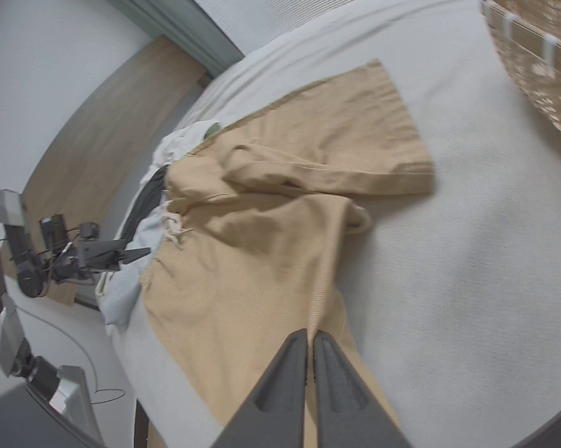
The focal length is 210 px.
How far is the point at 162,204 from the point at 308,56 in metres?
0.475

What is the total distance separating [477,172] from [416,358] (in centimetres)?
12.8

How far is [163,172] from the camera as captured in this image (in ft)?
1.714

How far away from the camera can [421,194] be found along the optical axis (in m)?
0.125

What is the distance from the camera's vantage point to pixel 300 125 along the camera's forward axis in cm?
26.3

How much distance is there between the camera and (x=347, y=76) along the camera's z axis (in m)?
0.246

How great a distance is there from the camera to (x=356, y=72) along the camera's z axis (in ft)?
0.780

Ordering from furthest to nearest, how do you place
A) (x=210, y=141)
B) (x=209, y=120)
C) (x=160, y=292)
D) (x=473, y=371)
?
1. (x=209, y=120)
2. (x=210, y=141)
3. (x=160, y=292)
4. (x=473, y=371)

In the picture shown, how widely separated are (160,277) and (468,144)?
42.9cm

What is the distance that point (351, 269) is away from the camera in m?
0.139

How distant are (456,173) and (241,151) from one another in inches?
6.81

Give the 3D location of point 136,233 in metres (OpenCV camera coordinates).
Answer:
(-0.363, 0.024, 0.474)

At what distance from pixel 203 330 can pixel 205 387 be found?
0.060 metres

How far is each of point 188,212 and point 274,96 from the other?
0.273m

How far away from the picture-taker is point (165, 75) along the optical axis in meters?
0.978

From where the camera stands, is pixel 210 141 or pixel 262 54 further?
pixel 262 54

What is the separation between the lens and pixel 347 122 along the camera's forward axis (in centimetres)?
20.1

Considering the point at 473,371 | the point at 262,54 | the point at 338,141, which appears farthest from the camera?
the point at 262,54

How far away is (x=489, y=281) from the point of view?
0.250 ft

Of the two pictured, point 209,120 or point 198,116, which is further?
point 198,116

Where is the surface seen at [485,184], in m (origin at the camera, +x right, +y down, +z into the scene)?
(0.132, -0.026, 0.094)

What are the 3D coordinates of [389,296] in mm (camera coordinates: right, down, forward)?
(67, 46, 114)

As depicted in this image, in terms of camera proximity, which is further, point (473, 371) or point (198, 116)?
point (198, 116)
